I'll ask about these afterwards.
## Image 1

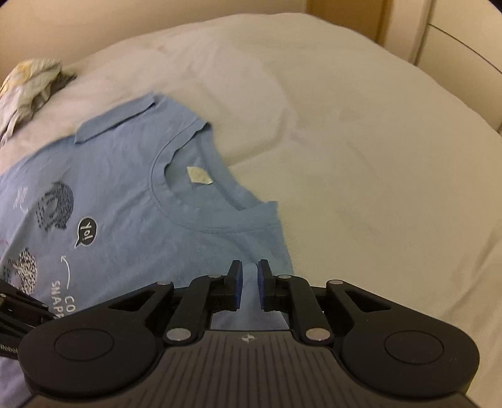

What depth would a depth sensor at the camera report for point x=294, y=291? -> 3.4 in
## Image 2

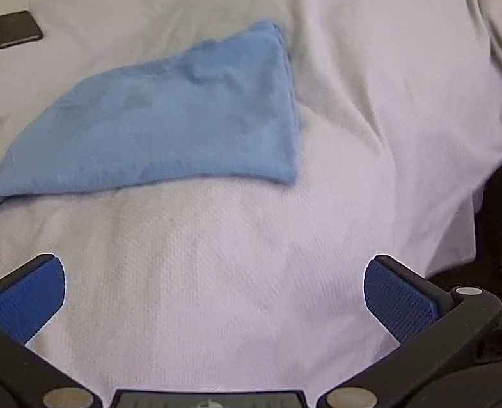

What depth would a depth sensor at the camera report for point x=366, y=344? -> 15.6 in
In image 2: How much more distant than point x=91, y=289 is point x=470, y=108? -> 8.3 in
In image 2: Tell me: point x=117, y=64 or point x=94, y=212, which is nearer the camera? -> Point x=94, y=212
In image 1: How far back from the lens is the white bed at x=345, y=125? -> 10.6 in
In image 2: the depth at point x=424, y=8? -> 19.3 in
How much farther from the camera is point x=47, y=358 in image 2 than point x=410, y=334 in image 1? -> 7.6 in
